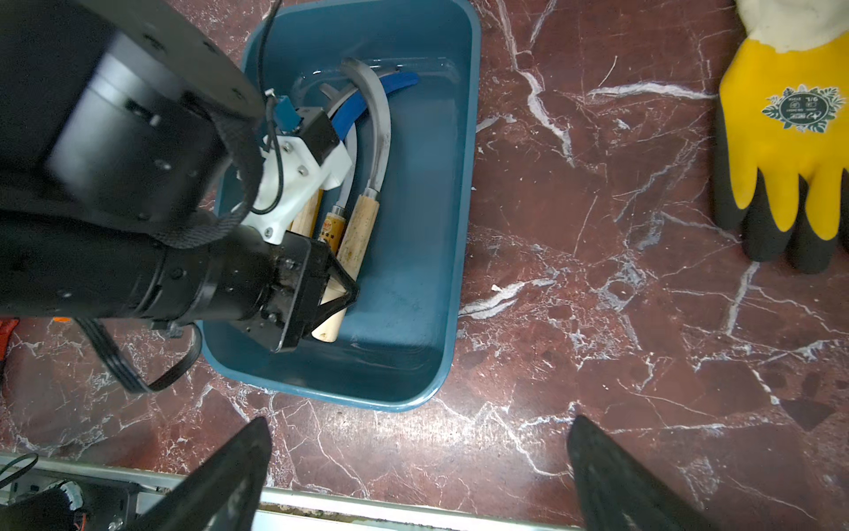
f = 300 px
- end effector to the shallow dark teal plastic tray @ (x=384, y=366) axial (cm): 16.4
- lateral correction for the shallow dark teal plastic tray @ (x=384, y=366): left
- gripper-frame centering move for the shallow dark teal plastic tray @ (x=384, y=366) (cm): left by 3.4, down by 13.6
